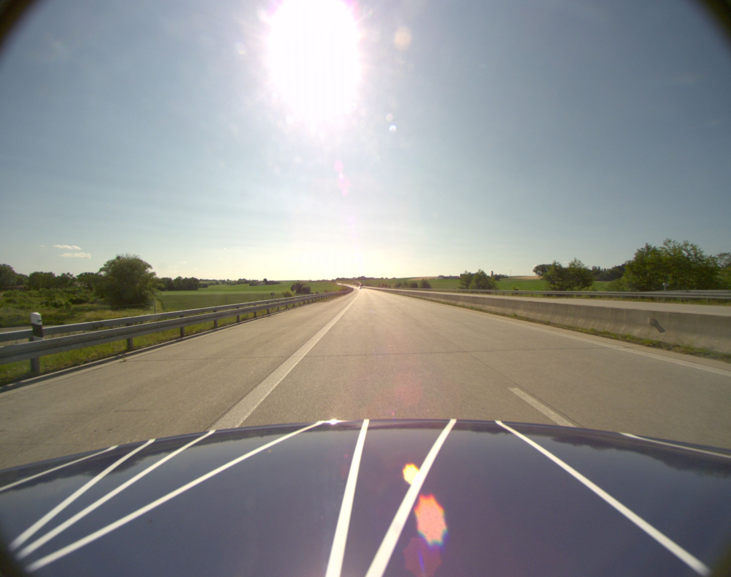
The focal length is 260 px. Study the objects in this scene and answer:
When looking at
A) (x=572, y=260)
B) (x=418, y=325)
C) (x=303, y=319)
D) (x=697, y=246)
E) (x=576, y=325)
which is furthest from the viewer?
(x=572, y=260)

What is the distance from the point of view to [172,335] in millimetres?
9710

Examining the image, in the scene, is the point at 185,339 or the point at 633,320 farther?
the point at 185,339

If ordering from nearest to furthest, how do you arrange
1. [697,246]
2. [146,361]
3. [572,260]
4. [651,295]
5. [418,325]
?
[146,361]
[418,325]
[651,295]
[697,246]
[572,260]

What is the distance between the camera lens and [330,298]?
39160 mm

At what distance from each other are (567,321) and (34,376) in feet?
45.6

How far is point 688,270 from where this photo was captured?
2079 centimetres

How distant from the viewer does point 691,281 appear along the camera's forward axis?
22856mm

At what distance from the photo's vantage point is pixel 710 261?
68.0ft

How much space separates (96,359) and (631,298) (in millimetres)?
34179

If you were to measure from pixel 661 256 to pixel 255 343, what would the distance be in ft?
102

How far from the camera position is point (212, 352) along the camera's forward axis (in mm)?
7168

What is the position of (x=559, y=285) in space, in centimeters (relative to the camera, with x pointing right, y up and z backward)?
(2433, 75, -3239)

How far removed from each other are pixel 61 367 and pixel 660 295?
1207 inches

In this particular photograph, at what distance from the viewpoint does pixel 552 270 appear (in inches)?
1333

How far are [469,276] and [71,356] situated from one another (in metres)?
64.7

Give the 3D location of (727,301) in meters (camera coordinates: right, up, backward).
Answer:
(25.27, -0.69, -17.97)

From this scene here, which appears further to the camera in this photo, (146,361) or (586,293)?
(586,293)

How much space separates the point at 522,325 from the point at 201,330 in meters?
12.9

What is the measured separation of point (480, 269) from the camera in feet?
183

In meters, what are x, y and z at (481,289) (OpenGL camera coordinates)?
(19.95, 0.32, -44.62)

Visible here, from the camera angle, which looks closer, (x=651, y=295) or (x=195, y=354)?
(x=195, y=354)

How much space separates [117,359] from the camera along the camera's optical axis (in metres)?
6.64
